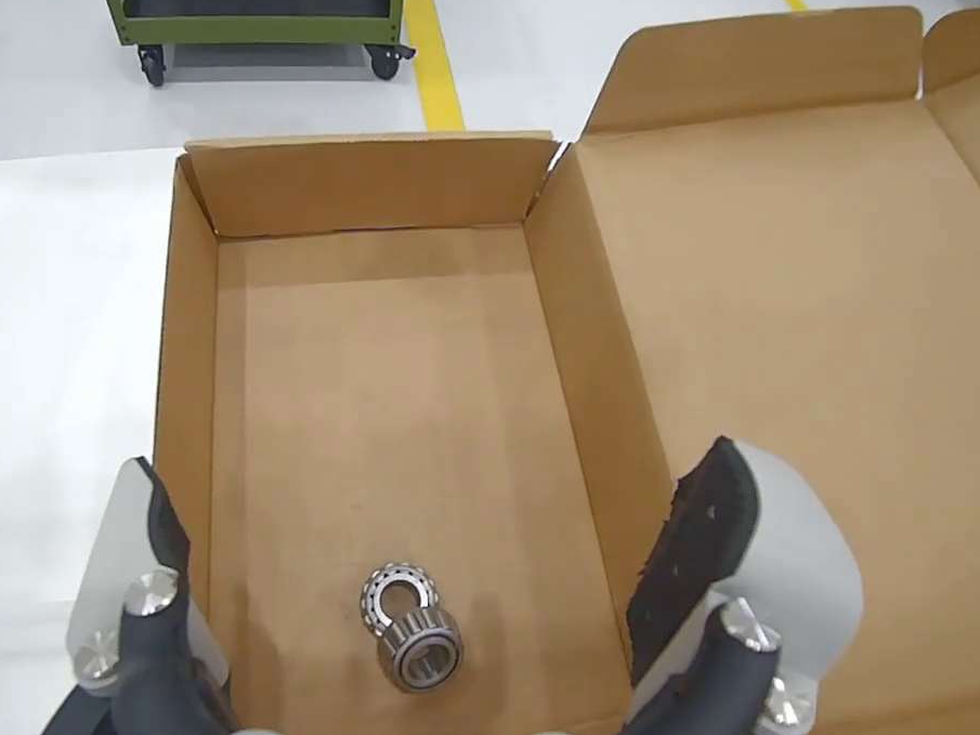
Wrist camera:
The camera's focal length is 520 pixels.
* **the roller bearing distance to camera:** 8.7 inches.
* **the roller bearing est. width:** 1.4 inches.
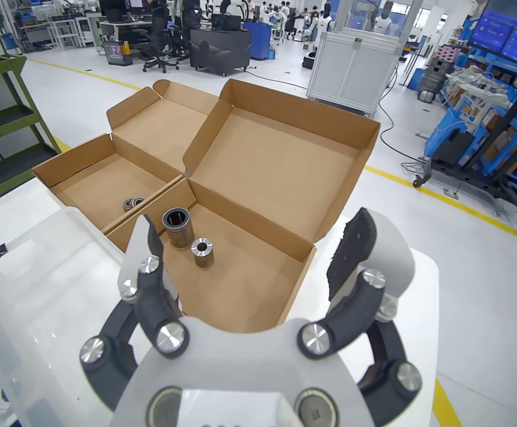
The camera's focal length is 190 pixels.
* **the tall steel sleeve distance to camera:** 13.9 inches.
